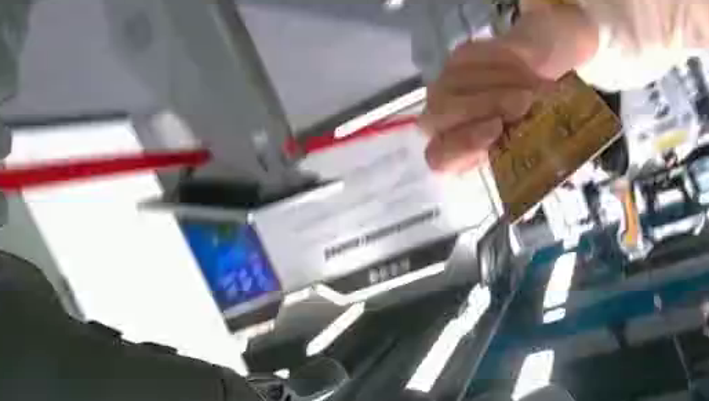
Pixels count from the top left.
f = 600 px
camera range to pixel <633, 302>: 411.6 cm
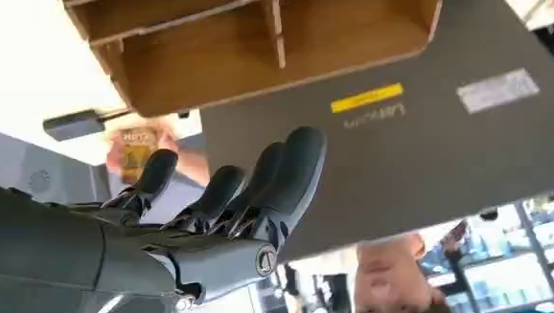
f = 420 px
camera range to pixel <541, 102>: 40.5 cm
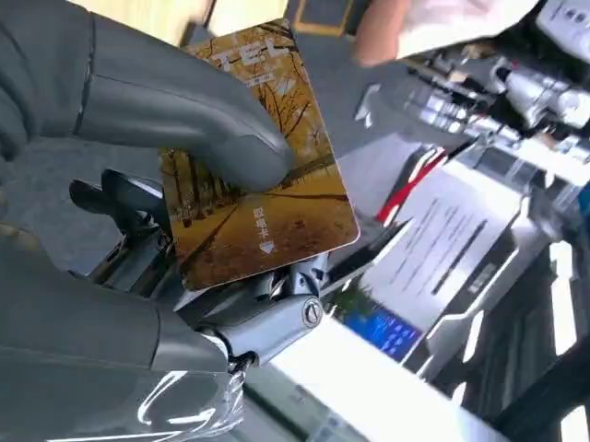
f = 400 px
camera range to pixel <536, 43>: 178.3 cm
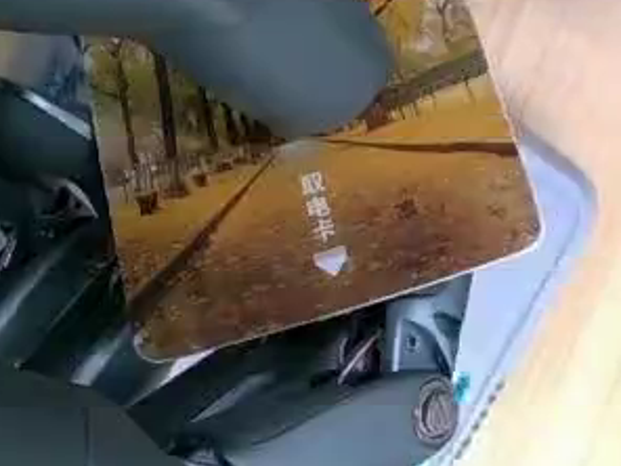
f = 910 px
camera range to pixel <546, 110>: 22.4 cm
